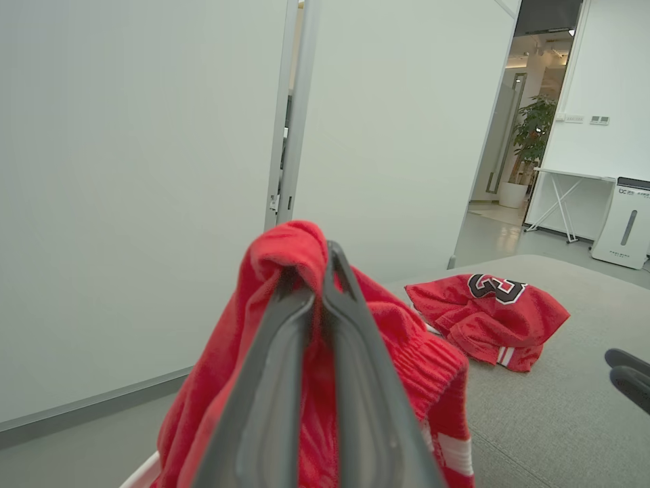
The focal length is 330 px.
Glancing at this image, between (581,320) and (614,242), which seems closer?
(581,320)

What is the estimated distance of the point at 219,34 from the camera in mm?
583

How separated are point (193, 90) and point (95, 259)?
1.164 ft

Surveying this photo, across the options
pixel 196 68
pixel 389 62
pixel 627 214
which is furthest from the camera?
pixel 627 214

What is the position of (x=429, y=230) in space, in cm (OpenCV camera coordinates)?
(39.9, -5.4, 128.7)

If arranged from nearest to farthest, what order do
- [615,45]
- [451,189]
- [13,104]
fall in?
[13,104] < [451,189] < [615,45]

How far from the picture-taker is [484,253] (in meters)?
2.530

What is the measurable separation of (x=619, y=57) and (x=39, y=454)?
441.9cm

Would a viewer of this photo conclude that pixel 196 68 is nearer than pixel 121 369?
Yes

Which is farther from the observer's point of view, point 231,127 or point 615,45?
point 615,45

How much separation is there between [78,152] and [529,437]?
741mm

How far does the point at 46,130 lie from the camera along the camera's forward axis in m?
0.461

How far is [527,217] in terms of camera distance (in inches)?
141.48

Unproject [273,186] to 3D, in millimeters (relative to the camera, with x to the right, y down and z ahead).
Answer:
(-121, -137, 773)

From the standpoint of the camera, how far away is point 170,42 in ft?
1.754

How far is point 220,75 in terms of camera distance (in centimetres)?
61.1

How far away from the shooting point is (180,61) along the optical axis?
1.824 ft

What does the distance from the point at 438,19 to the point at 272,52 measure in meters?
0.587

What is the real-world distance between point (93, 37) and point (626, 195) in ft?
10.774

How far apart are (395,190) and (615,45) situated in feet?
11.234

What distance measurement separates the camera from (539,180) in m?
3.439

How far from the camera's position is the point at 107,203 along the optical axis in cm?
55.0

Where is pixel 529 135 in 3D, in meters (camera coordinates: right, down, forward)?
(2.538, -1.346, 4.157)
